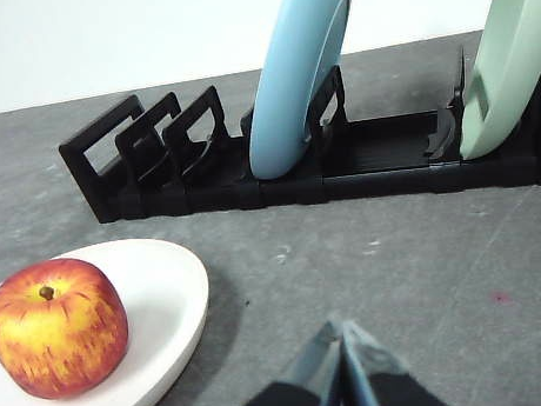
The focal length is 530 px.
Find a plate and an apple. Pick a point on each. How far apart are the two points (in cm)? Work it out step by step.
Plate: pixel (160, 281), depth: about 37.6 cm
Apple: pixel (55, 320), depth: about 27.6 cm
Offset across the image: about 2.2 cm
Depth offset = 37.6 - 27.6 = 10.0 cm
Distance = sqrt(offset across the image^2 + depth offset^2) = sqrt(2.2^2 + 10.0^2) = 10.2 cm
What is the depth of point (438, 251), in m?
0.35
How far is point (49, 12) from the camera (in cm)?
80.8
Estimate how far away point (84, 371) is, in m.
0.29
